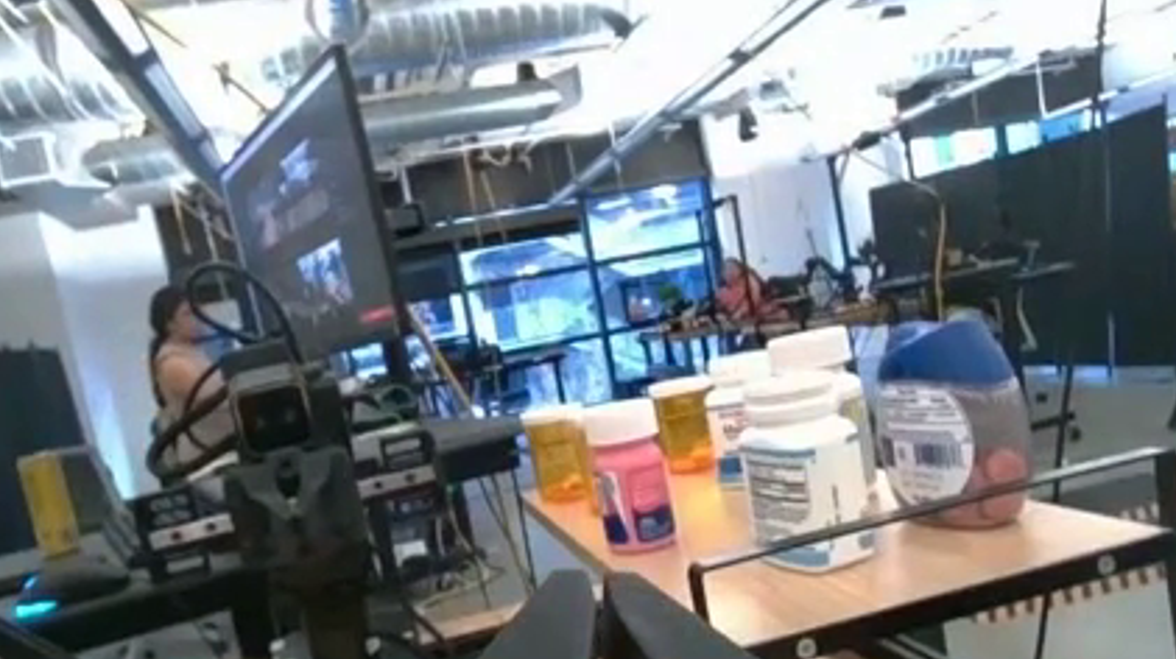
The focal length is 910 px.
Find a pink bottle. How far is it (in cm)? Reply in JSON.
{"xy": [621, 425], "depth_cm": 48.9}
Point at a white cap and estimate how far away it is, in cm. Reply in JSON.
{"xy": [789, 347], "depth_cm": 52.5}
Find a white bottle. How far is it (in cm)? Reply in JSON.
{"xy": [800, 442], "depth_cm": 38.5}
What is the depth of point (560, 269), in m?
5.300
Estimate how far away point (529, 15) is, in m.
4.386
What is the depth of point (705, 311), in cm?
523.2
